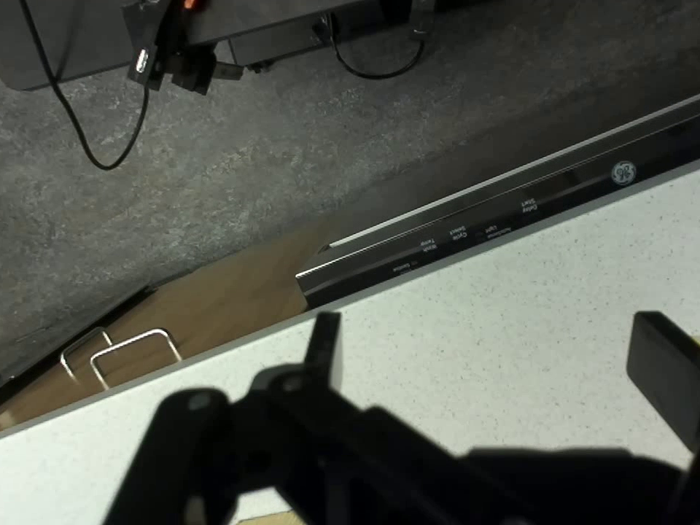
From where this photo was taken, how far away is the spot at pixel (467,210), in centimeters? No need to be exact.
approximately 49 cm
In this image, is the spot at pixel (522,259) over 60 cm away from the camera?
no
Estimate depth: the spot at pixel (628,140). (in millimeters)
approximately 468 mm
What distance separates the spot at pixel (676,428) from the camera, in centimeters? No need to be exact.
approximately 13 cm
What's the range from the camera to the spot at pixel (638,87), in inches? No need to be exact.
approximately 45 in
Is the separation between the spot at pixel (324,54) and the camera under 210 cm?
yes
